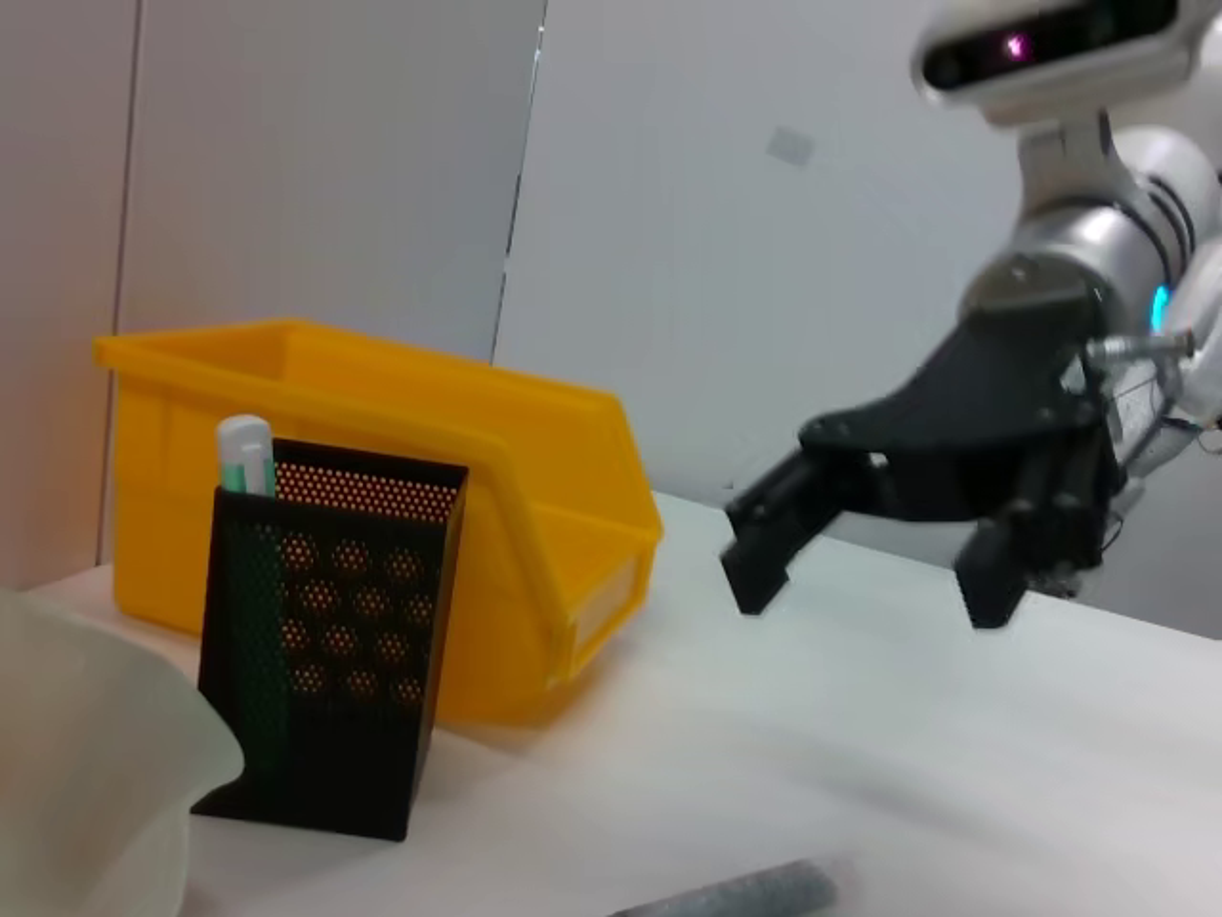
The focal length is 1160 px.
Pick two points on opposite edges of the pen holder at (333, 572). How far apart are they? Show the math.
Real span ≈ 12.9 cm
Edge pixels: (293, 827), (347, 450)
Span in the image = √((347 − 293)² + (827 − 450)²) = 381 px
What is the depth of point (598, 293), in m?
0.88
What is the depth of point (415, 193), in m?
0.75
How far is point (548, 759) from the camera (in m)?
0.45
